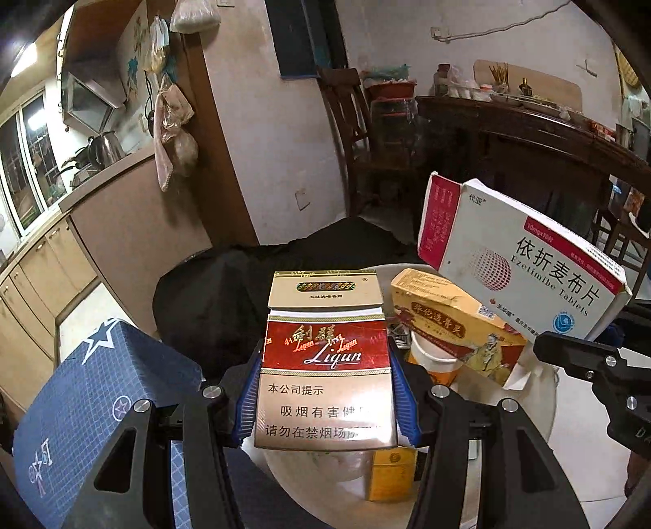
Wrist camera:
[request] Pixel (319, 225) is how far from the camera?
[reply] Pixel (319, 225) sits about 49.6 inches away.
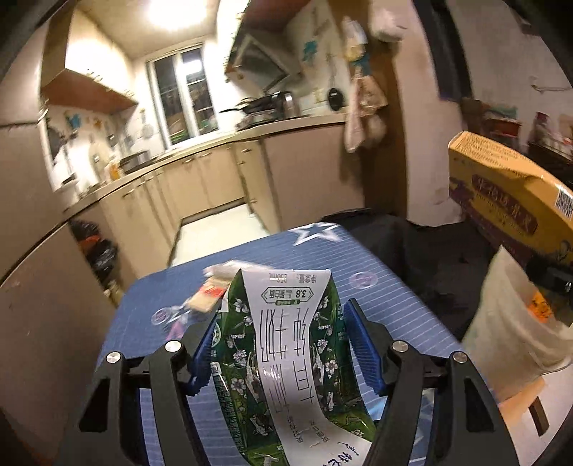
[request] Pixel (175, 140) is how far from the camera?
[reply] Pixel (175, 140) sits about 92.6 inches away.
